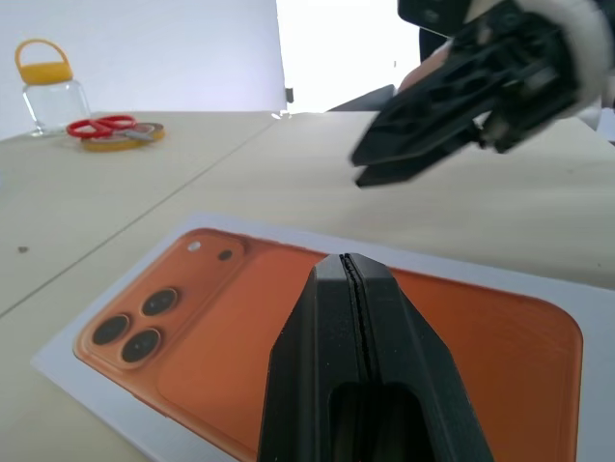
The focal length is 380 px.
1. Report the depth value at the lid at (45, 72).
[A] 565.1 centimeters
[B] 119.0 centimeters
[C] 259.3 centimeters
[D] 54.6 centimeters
D
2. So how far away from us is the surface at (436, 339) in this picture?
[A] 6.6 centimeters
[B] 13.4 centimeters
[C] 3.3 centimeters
A
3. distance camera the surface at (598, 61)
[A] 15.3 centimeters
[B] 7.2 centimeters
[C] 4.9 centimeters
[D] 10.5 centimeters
A
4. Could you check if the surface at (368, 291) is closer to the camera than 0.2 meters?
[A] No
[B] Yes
B
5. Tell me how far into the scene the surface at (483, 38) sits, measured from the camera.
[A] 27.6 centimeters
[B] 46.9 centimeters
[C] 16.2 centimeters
C
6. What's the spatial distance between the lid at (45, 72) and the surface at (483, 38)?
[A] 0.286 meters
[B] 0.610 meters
B
